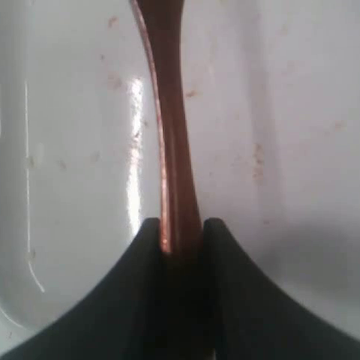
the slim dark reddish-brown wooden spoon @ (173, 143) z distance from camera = 101 millimetres.
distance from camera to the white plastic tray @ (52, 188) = 174 millimetres.
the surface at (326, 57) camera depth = 130 millimetres.
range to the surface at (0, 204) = 186 millimetres.
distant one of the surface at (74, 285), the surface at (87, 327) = The surface at (74, 285).
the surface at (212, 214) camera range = 145 millimetres.
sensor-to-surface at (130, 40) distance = 158 millimetres.
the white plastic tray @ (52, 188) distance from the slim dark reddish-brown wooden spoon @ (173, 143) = 94 millimetres.
